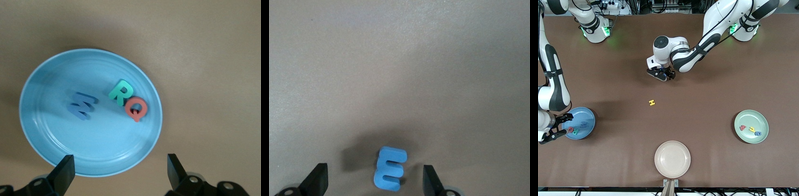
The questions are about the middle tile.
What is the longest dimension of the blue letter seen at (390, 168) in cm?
3.7 centimetres.
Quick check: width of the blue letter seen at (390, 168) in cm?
2.4 centimetres.
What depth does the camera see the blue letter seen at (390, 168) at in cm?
15.5 centimetres.
